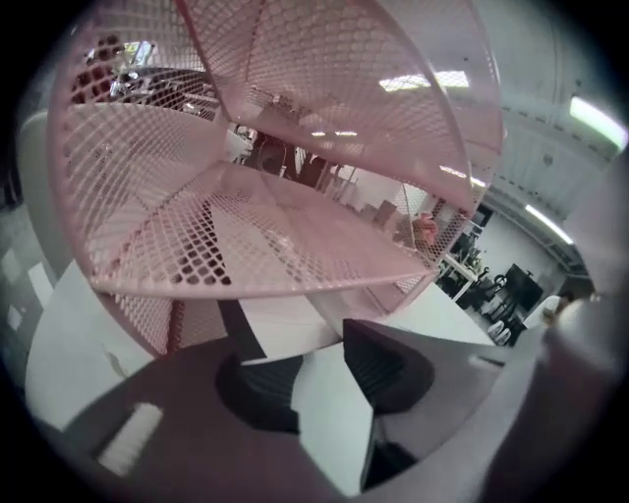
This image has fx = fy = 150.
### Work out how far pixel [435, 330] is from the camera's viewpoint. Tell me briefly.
Around 7.3 inches.

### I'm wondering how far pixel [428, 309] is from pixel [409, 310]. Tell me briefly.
About 2.8 inches.

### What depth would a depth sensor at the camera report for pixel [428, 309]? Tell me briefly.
9.6 inches, roughly.

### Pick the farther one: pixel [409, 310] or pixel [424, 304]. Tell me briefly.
Pixel [424, 304] is the farther one.

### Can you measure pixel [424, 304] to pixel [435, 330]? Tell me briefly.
About 3.1 inches apart.

